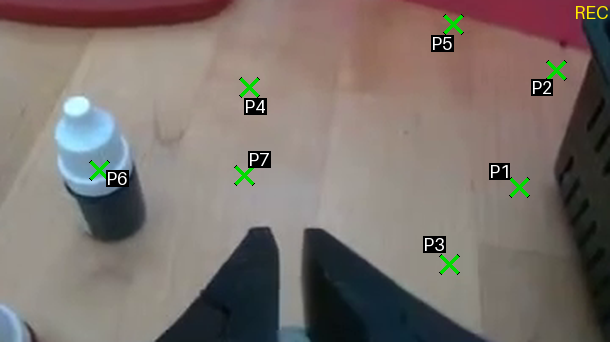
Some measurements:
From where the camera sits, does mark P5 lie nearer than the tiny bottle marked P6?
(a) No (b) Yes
(a) No
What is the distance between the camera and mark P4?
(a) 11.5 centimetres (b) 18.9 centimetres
(b) 18.9 centimetres
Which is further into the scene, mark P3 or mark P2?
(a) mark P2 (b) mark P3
(a) mark P2
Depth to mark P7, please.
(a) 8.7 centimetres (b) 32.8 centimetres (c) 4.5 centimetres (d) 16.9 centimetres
(d) 16.9 centimetres
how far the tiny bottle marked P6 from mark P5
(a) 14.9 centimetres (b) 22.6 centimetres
(a) 14.9 centimetres
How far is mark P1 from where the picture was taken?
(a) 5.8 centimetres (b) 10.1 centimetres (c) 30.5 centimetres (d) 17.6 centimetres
(d) 17.6 centimetres
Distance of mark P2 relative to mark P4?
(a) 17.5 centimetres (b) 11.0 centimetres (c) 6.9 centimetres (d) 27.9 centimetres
(b) 11.0 centimetres
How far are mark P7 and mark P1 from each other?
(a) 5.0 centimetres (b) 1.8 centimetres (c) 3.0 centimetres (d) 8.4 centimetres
(d) 8.4 centimetres
